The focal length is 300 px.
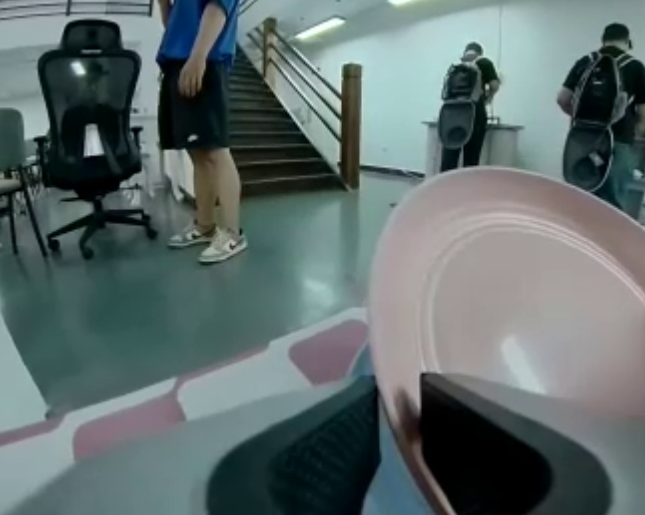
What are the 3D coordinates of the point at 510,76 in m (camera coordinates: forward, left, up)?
(2.349, -1.854, 1.859)

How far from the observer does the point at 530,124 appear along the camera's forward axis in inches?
92.33

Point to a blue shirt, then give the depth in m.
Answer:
(188,26), 1.015 m

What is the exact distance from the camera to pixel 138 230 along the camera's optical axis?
1802mm

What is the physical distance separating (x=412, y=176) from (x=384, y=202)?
1608 millimetres

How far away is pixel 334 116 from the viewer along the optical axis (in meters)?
2.987

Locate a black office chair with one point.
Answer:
(94, 136)

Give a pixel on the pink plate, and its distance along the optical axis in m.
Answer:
[564,308], 0.126 m

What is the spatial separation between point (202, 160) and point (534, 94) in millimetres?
2966

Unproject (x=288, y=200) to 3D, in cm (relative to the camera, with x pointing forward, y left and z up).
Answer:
(245.7, 28.3, 46.1)

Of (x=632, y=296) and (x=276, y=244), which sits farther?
(x=276, y=244)

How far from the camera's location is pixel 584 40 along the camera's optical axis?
1634 millimetres

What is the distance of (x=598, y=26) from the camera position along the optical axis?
1.478 m

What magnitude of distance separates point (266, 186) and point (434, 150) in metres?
1.745

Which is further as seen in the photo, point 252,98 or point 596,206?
point 252,98

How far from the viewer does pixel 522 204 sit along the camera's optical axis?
0.137 metres

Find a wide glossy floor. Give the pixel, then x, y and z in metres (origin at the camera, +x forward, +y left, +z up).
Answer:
[144, 308], at (1.064, 0.648, -0.189)

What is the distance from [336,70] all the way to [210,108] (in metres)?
4.115

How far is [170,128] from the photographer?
1.235 metres

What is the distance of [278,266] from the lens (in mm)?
1354

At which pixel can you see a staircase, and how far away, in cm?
[272,124], 328.9 cm

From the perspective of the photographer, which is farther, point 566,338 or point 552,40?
point 552,40
